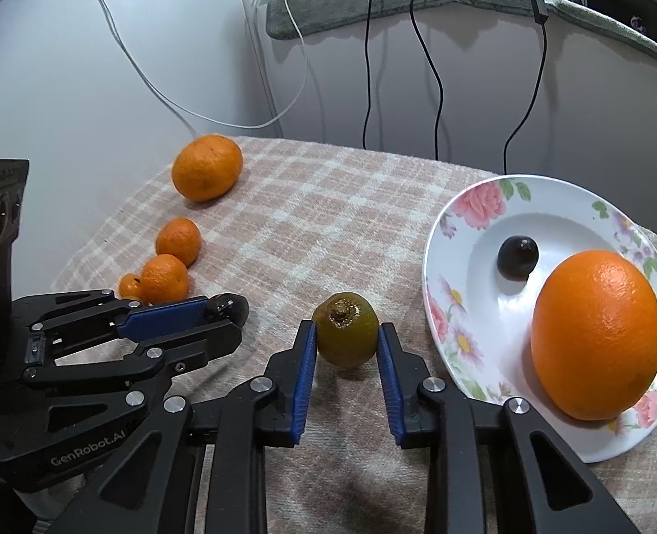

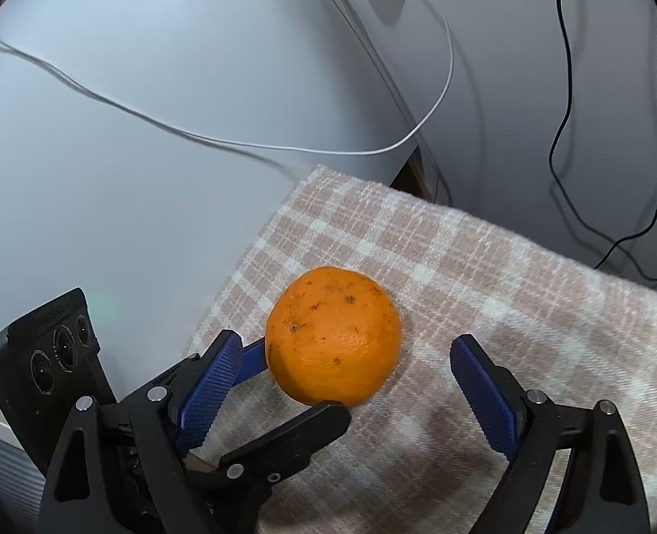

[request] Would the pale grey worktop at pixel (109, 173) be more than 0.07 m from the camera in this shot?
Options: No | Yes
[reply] Yes
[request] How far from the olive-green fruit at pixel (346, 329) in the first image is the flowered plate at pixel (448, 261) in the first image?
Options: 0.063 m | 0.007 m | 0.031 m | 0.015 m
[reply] 0.063 m
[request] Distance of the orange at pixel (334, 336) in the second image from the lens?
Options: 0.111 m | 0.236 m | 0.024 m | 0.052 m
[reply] 0.111 m
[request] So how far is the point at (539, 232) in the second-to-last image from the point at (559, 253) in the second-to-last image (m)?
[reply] 0.021 m
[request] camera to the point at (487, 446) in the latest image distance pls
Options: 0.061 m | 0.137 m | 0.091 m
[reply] 0.091 m
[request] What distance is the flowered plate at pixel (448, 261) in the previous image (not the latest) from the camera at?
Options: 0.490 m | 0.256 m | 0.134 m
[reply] 0.134 m
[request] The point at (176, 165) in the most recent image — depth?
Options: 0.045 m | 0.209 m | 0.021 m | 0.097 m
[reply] 0.209 m
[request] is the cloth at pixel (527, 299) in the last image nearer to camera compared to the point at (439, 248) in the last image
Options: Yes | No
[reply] Yes
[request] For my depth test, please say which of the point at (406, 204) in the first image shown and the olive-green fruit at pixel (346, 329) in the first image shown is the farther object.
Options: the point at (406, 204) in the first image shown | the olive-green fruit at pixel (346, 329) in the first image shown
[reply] the point at (406, 204) in the first image shown
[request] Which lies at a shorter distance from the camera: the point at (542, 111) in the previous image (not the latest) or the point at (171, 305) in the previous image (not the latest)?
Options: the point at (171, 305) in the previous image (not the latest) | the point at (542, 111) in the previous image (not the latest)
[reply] the point at (171, 305) in the previous image (not the latest)
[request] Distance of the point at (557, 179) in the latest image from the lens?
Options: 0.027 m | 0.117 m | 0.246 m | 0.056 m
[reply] 0.246 m
